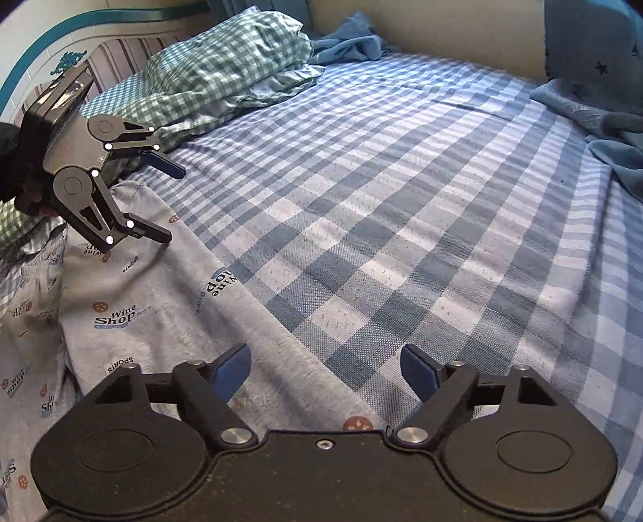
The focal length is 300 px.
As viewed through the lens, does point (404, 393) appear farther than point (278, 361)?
No

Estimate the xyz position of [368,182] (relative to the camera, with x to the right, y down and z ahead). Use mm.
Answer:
(43, -93, 287)

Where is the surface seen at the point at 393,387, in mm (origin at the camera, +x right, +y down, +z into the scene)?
(39, 64, 162)

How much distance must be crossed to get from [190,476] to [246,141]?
0.449 m

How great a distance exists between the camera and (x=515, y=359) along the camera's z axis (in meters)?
0.155

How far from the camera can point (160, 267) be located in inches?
10.43

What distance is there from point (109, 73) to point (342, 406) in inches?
52.72

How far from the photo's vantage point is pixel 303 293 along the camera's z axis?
0.216 metres

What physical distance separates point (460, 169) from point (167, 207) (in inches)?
13.68

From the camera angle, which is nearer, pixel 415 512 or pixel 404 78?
pixel 415 512

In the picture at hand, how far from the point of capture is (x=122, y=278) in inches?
10.62

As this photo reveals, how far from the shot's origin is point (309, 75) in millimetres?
526

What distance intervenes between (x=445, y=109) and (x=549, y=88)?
0.271m

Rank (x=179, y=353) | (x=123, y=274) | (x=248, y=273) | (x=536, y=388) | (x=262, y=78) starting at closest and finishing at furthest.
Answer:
(x=536, y=388)
(x=179, y=353)
(x=248, y=273)
(x=123, y=274)
(x=262, y=78)

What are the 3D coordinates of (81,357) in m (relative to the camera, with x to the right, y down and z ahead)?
(-0.203, 0.067, 0.182)

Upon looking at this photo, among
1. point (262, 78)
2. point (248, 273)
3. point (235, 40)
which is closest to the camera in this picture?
point (248, 273)

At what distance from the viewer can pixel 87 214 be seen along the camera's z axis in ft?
0.636

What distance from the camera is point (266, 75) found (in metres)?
0.486

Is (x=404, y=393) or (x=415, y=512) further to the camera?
(x=404, y=393)

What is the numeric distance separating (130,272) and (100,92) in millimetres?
1076

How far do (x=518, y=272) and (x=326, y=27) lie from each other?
1.029m

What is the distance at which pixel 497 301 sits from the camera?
0.598ft

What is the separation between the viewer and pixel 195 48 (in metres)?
0.546
